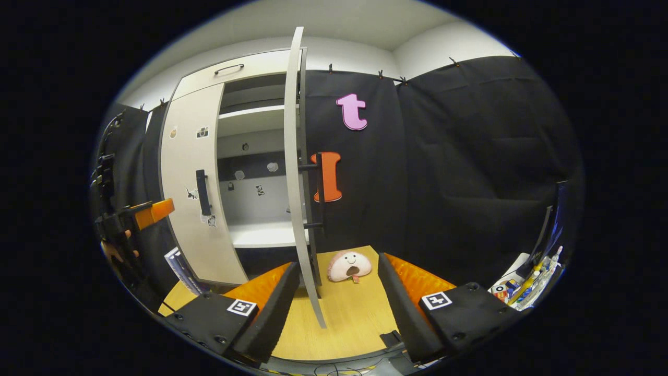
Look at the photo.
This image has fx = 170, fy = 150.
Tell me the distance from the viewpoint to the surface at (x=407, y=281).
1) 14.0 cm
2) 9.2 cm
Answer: 2
